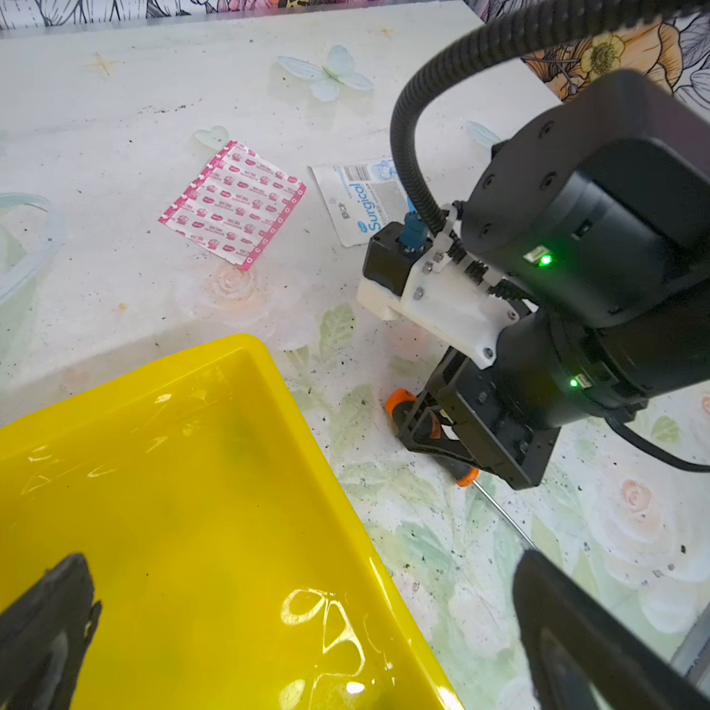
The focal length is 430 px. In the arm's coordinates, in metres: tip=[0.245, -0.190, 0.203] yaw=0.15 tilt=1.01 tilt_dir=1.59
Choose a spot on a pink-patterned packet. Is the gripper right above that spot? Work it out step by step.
Pink-patterned packet: pixel (233, 207)
Going straight down, the gripper lands at: (234, 599)
Offset right in the image ≈ -0.023 m
Offset up in the image ≈ 0.285 m
Image right, in the arm's axes = (cos(yaw), sin(yaw)) = (cos(0.15), sin(0.15)) = (0.989, 0.149)
Image up, in the arm's axes = (-sin(yaw), cos(yaw)) = (-0.149, 0.989)
Move = offset right × image right + offset up × image up = -0.023 × (0.989, 0.149) + 0.285 × (-0.149, 0.989) = (-0.065, 0.278) m
New position = tip + move = (0.245, -0.190) + (-0.065, 0.278) = (0.180, 0.088) m
Length of the move = √((-0.065)² + 0.278²) = 0.285 m
Lined up (within 0.02 m)? 0.285 ≥ 0.02, so no
